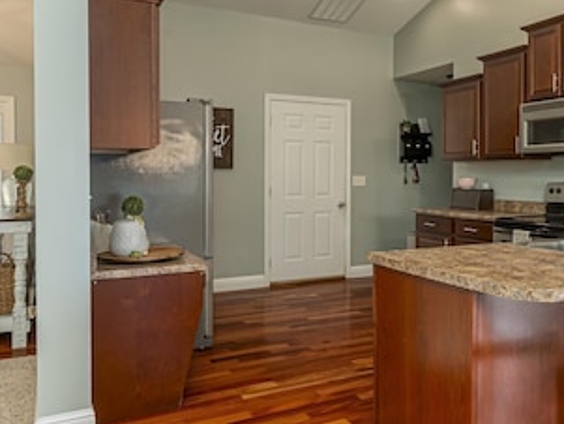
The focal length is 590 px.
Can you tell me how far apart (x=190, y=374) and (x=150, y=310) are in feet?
2.58

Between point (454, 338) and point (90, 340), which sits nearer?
point (454, 338)

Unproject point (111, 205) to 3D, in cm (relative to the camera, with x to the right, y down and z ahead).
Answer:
(-103, -4, 397)

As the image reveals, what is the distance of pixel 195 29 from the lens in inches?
228

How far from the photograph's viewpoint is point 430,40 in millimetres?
5804

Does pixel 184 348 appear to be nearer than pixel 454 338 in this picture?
No

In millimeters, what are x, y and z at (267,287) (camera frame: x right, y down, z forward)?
(-115, 770, 6076)

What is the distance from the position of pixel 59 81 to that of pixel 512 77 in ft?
10.4

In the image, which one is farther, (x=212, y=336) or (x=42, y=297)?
(x=212, y=336)

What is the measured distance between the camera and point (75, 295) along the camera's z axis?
2.77m

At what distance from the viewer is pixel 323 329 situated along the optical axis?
4.44 meters

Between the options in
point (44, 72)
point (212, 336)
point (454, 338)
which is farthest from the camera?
point (212, 336)

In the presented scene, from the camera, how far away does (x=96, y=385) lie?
292 cm

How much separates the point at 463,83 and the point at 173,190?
2.63 metres

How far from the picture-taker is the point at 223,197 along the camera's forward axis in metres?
5.94

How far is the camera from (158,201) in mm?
4070

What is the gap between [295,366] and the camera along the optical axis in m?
3.61

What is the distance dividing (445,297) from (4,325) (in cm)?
374

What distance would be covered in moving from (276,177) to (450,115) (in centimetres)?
193

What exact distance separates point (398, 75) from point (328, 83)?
81 cm

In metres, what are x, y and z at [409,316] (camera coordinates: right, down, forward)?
(0.44, 0.36, 1.95)

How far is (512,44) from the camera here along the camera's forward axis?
183 inches

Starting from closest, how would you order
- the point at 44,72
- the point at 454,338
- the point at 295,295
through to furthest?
the point at 454,338
the point at 44,72
the point at 295,295
